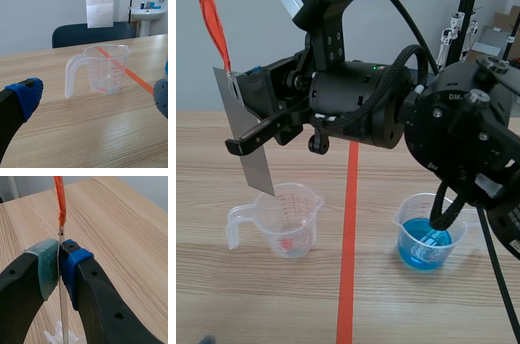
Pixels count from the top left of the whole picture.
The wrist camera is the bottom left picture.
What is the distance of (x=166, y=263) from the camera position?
1.505ft

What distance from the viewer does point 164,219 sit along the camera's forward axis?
56.2cm

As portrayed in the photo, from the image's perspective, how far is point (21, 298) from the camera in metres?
0.089

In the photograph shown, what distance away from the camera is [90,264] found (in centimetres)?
9.7

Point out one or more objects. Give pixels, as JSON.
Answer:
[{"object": "plate", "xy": [62, 298]}]

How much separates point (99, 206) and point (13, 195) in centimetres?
92.8

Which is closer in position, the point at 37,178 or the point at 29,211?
the point at 29,211

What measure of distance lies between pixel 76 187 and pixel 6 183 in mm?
818

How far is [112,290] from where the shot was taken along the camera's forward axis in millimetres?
79

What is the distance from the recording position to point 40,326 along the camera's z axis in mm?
378

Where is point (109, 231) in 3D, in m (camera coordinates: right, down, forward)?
(0.066, -0.073, 0.543)

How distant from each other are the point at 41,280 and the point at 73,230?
18.02 inches

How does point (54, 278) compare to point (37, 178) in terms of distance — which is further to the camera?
point (37, 178)

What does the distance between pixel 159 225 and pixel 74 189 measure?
31.5cm

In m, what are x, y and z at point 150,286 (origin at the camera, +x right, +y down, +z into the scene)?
(0.129, 0.051, 0.421)

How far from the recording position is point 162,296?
404mm

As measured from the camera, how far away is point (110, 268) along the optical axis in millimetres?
459

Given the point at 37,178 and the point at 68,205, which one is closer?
the point at 68,205
